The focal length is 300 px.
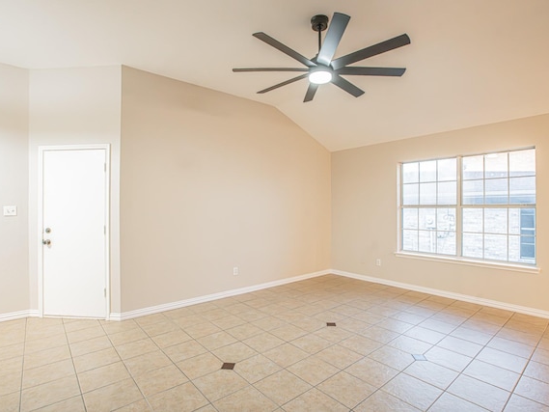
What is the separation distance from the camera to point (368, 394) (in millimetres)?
2211

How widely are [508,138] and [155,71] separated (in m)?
4.67

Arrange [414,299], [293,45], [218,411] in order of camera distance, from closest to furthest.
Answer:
[218,411]
[293,45]
[414,299]

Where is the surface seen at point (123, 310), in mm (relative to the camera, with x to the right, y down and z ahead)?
(-1828, 1258, 3666)

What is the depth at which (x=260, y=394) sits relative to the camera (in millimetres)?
2227

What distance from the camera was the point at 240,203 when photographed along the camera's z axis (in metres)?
4.75

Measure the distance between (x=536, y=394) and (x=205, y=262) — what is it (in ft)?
12.1

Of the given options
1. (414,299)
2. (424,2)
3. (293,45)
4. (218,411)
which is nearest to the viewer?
(218,411)

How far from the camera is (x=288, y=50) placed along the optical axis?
7.57 feet

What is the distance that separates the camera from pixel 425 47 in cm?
311

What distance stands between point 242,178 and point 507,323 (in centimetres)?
393

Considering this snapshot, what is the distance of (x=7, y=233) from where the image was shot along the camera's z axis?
361 cm

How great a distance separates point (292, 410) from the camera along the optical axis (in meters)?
2.04

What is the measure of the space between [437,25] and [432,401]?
3145 millimetres

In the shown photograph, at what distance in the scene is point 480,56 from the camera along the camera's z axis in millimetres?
3089

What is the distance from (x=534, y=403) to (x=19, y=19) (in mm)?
5180

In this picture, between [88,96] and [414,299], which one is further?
[414,299]

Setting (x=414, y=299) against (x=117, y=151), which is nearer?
(x=117, y=151)

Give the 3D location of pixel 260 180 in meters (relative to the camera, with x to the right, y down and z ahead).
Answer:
(-0.22, -0.42, 5.01)

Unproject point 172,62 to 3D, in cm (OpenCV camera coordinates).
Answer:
(-120, -170, 357)

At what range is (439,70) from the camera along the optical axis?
342 centimetres

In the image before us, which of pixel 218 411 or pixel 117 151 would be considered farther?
pixel 117 151

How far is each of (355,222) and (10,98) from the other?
5338 millimetres
